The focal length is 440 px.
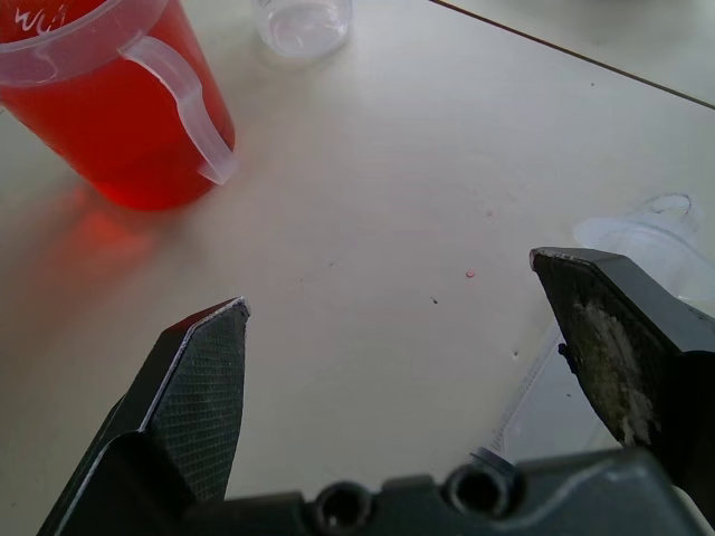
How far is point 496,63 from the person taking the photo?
10.35 inches

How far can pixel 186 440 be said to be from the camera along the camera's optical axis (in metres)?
0.066

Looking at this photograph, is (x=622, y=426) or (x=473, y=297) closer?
(x=622, y=426)

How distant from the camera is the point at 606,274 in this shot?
0.242 ft

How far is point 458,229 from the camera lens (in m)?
0.214

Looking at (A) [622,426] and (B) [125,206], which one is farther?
(B) [125,206]

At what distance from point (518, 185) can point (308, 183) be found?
0.348ft

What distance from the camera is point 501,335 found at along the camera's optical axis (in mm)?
193

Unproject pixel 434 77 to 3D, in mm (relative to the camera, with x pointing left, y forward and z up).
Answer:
(-48, 256, 110)

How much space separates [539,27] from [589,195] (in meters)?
0.130

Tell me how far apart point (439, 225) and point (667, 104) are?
159 mm

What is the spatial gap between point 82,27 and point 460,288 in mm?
174

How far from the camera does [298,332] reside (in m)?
0.196

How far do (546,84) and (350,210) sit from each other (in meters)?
0.143

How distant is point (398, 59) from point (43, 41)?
18.3 cm

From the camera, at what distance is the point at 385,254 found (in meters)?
0.211

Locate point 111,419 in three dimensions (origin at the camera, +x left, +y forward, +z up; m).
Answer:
(0.033, 0.061, -0.021)

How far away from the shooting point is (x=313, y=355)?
0.191 meters

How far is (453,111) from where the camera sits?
245 mm

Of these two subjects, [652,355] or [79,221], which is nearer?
[652,355]

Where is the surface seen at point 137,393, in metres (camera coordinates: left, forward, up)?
(0.031, 0.065, -0.019)
